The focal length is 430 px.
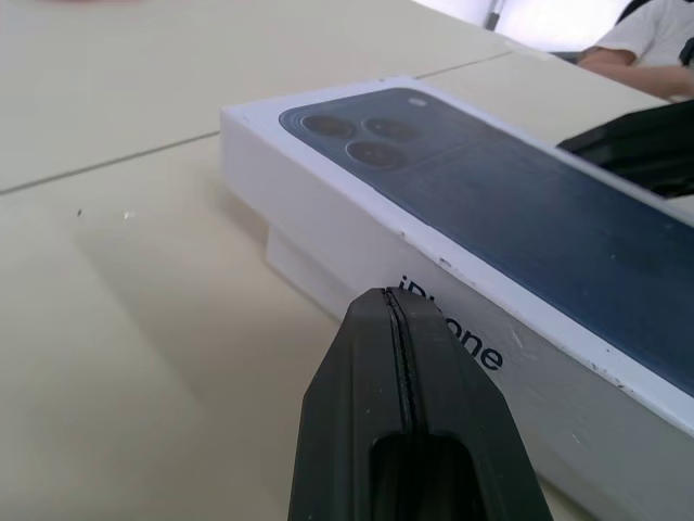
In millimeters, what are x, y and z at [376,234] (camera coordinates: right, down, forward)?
(7, -7, 99)

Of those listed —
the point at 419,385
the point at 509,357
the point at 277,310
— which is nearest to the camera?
the point at 419,385

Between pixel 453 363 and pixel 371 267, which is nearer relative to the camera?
pixel 453 363

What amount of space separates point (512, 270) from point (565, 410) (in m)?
0.030

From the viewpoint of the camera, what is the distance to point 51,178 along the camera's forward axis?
158mm

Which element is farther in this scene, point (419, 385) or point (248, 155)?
point (248, 155)

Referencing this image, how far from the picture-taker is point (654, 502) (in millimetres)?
82

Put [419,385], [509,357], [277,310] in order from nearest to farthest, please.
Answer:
[419,385] < [509,357] < [277,310]

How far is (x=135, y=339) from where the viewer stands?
4.58 inches

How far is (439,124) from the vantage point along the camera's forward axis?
6.13 inches

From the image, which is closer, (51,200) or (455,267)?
(455,267)

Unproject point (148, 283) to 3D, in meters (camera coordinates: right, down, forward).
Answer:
(-0.061, 0.006, 0.131)

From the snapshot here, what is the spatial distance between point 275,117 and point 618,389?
10.8cm

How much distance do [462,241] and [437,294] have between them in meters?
0.014

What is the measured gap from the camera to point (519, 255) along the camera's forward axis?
0.098 meters

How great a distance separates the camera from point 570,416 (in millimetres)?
85

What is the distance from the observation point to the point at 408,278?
97 mm

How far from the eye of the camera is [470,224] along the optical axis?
10.4 centimetres

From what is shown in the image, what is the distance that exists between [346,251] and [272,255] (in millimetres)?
43

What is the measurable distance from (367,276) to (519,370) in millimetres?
40

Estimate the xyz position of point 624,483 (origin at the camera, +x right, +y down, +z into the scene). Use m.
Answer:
(0.055, 0.043, 0.084)

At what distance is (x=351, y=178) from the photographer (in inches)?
4.27
